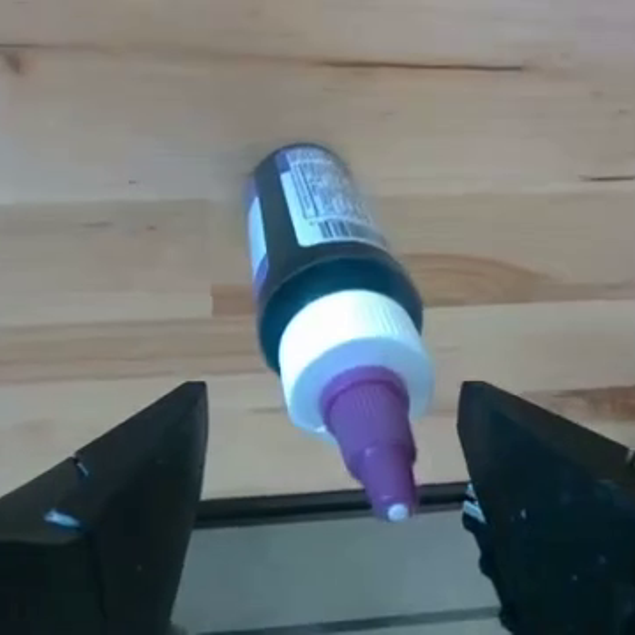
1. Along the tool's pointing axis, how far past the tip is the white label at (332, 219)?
~2.6 cm
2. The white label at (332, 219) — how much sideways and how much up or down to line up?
left by 0.2 cm and up by 3.2 cm
